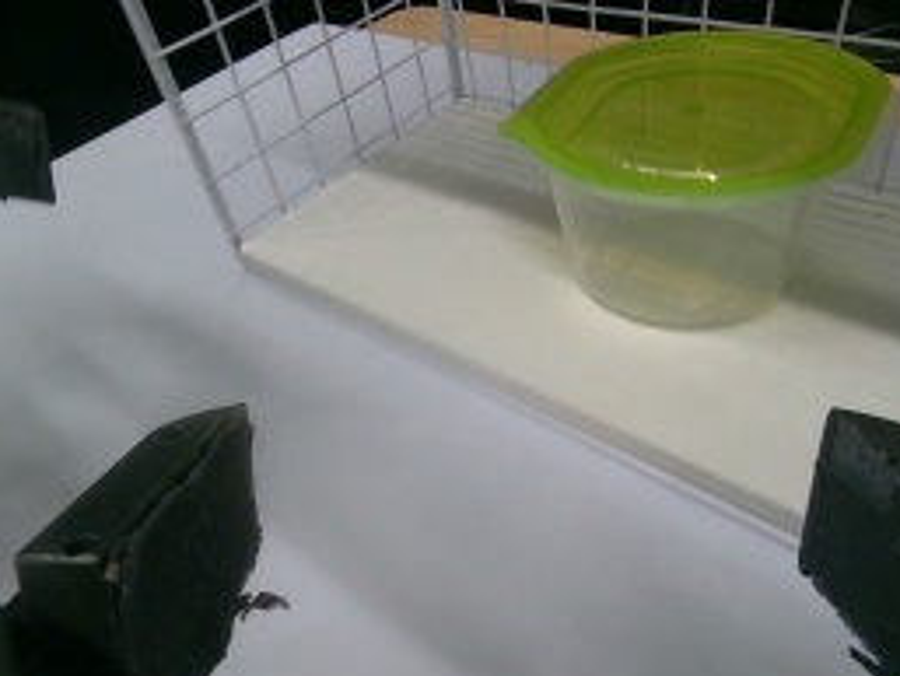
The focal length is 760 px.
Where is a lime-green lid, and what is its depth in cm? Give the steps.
Position in the image: (695, 113)
Edges: (516, 115), (877, 115)
Size in pixels = 877 - 516 = 361 px
Actual size ≈ 10.3 cm
Depth = focal length × actual size / size in pixels = 760 × 10.3 / 361 = 21.7 cm
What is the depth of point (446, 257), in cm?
30.3
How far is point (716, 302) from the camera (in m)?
0.240
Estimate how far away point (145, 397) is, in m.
0.295
